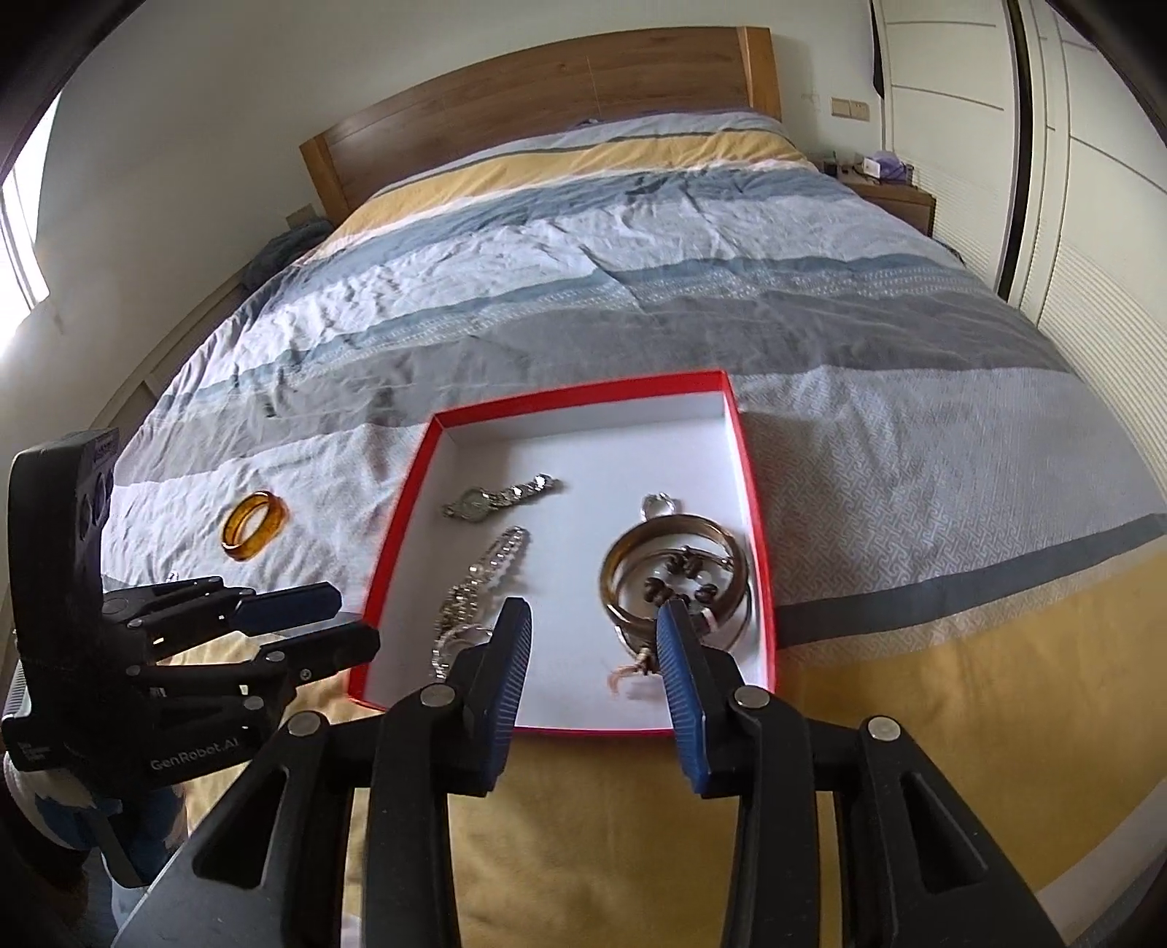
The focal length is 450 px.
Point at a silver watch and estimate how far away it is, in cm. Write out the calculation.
Pixel: (497, 498)
Endpoints: (448, 517), (545, 474)
Apparent size = √((545 - 448)² + (517 - 474)²) = 106 px
Physical size ≈ 7.1 cm
Depth = focal length × physical size / apparent size = 450 × 7.1 / 106 = 30.1 cm
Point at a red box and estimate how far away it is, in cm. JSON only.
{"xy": [584, 394], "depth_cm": 28.6}
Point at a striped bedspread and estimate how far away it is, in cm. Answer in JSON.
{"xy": [657, 241], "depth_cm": 54.4}
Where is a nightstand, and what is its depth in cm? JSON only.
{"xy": [894, 194], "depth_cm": 100.5}
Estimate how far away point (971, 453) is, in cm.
23.1
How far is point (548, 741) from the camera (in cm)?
18.5
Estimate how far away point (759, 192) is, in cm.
69.5
